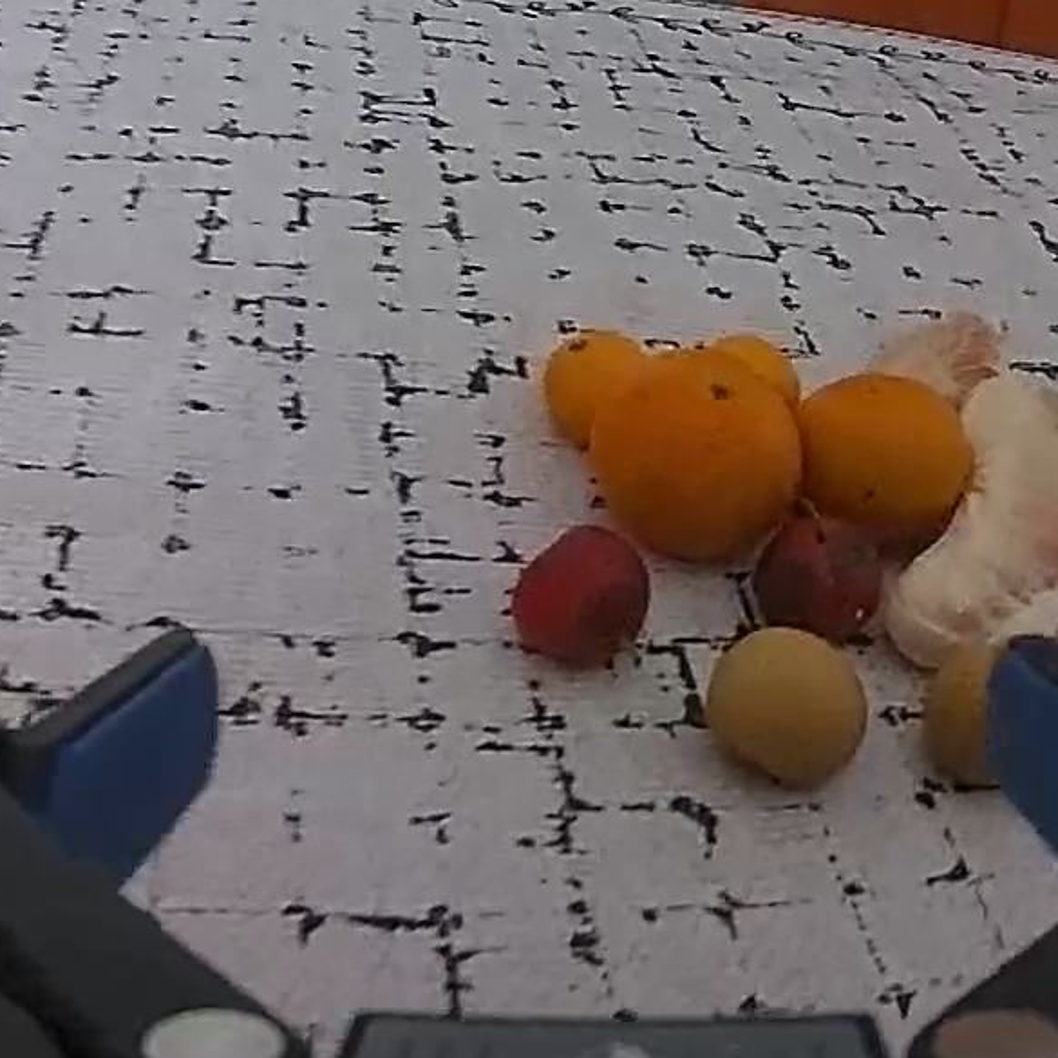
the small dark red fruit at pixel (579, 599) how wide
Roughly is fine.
2 centimetres
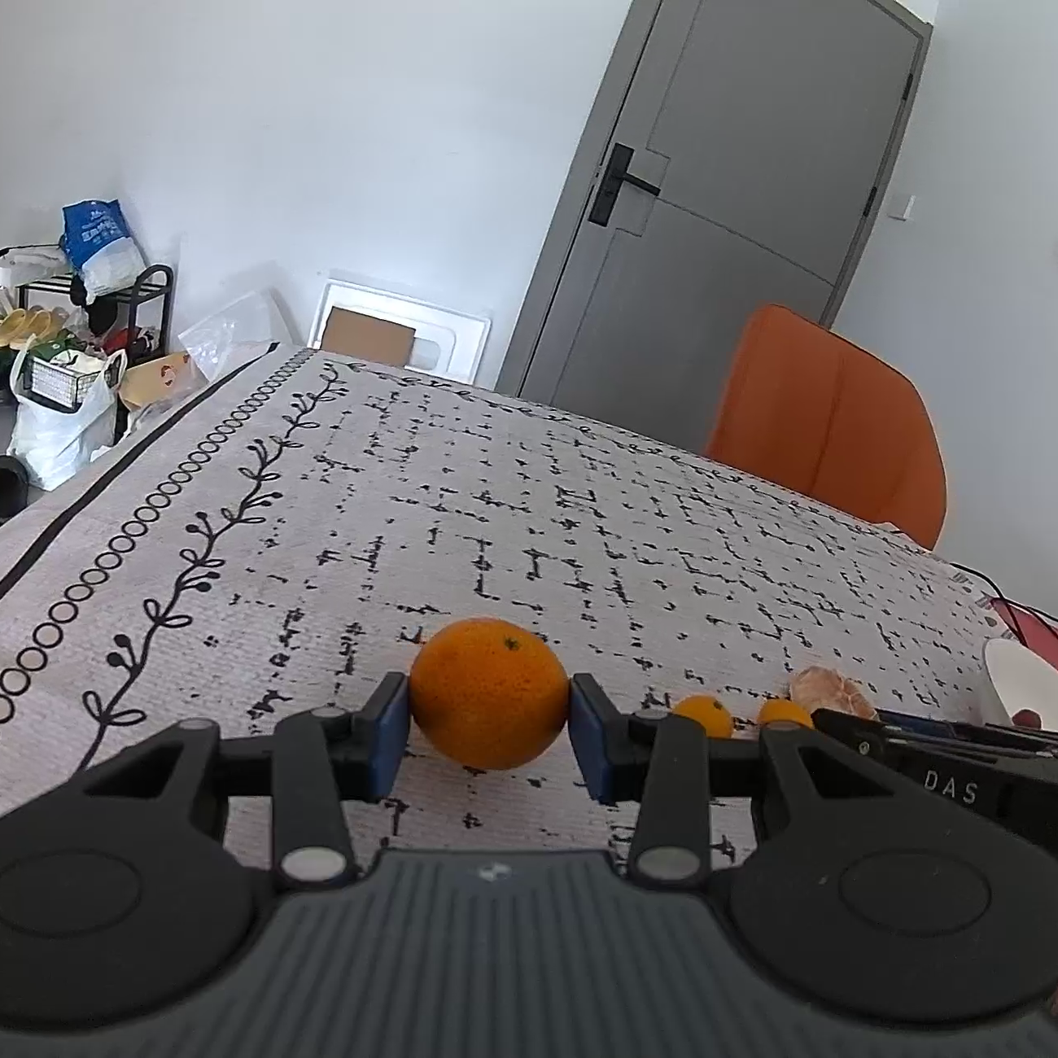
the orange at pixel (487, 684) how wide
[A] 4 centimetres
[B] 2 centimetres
[A]
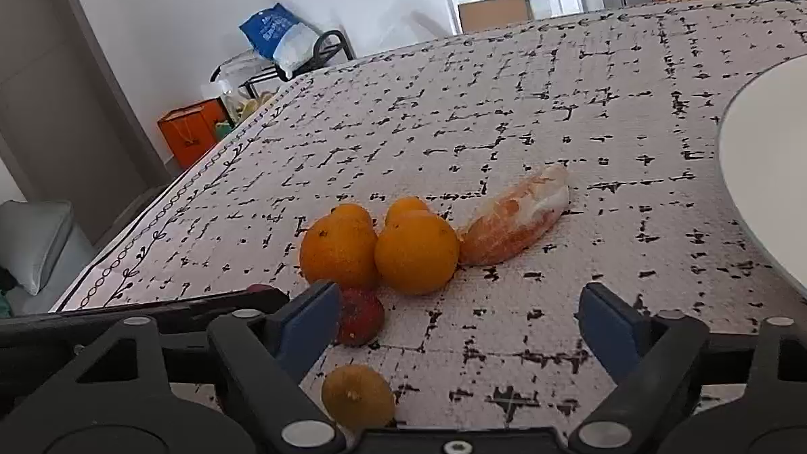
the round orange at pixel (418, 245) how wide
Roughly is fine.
4 centimetres
